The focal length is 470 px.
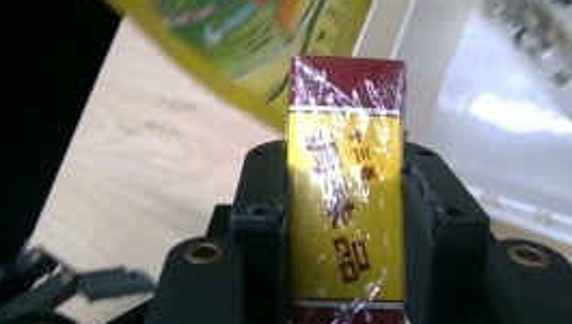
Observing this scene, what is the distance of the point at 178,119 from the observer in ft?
1.335

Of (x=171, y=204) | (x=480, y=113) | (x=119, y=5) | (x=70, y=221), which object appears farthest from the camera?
(x=70, y=221)

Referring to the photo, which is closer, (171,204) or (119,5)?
(119,5)

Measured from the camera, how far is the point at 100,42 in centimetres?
106.7

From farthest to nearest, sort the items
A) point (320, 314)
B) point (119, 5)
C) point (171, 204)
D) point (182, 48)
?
point (171, 204)
point (182, 48)
point (119, 5)
point (320, 314)

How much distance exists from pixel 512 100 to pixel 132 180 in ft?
1.029

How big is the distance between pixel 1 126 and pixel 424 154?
40.80 inches

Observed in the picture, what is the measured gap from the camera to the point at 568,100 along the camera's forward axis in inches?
8.73

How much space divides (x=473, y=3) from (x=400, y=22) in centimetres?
4.9

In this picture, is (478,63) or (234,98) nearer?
(234,98)

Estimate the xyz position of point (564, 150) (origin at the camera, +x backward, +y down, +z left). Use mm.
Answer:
(-232, -6, -140)

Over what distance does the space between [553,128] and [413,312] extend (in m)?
0.194

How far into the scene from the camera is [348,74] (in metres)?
0.101

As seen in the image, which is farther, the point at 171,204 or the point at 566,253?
the point at 171,204

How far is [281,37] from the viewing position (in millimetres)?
207

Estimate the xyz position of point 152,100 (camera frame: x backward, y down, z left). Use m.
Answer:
(-0.436, -0.057, 0.124)

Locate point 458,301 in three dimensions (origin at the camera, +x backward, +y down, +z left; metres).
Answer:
(-0.078, 0.023, -0.028)

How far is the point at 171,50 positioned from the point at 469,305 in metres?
0.130

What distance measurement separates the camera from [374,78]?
0.101m

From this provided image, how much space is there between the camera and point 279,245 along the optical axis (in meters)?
0.078

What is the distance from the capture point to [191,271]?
68 millimetres

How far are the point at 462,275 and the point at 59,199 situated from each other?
476 mm

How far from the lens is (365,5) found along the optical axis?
0.828 ft
